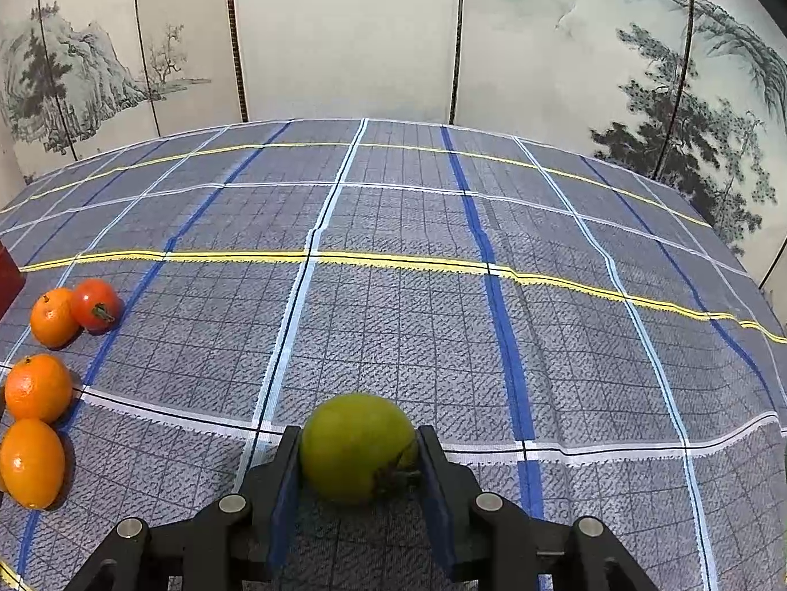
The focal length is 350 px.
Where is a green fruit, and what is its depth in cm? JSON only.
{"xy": [357, 439], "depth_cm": 9.9}
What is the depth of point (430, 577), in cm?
9.7
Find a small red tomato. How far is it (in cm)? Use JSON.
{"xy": [96, 307], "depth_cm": 15.4}
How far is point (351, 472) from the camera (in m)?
0.098
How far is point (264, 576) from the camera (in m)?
0.062
